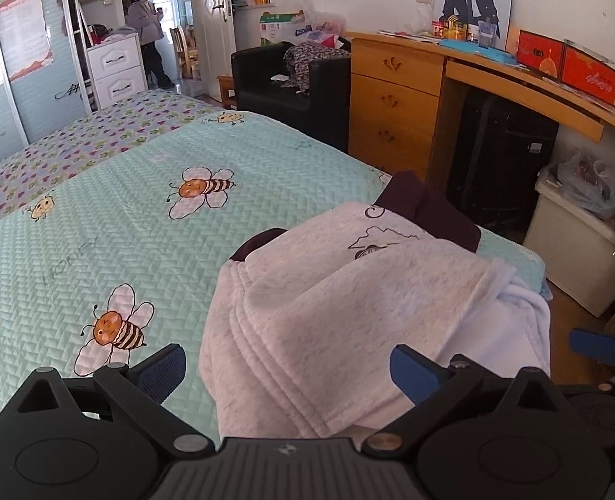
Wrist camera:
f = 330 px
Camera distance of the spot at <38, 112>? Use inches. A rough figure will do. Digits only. 60
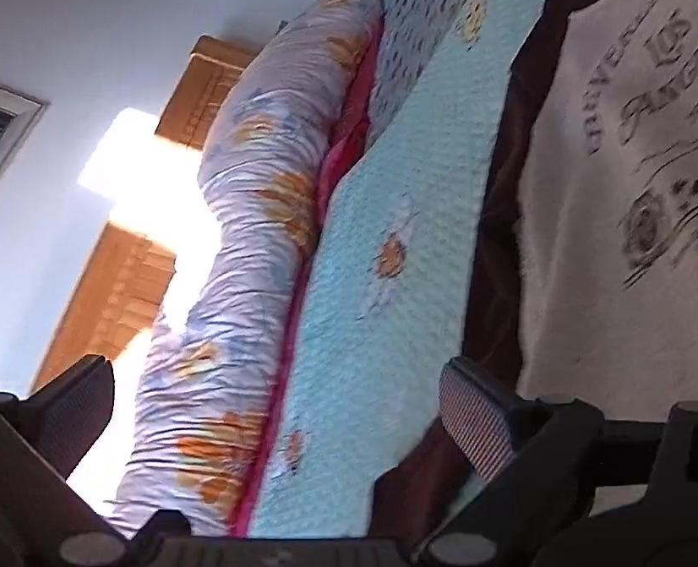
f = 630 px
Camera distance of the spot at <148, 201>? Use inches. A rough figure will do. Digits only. 64
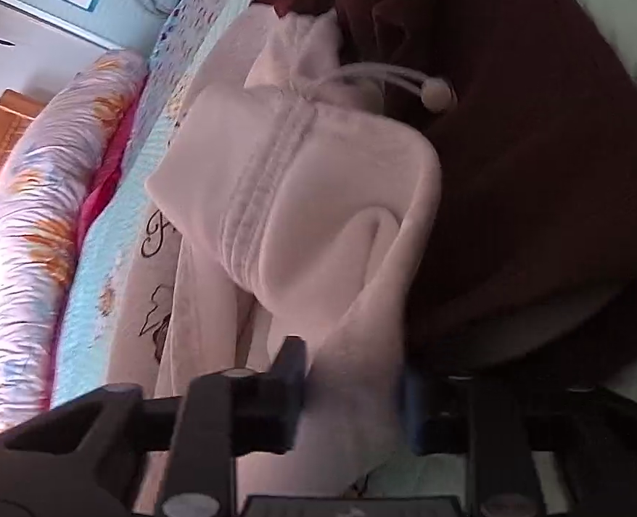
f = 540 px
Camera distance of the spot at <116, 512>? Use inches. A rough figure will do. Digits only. 2
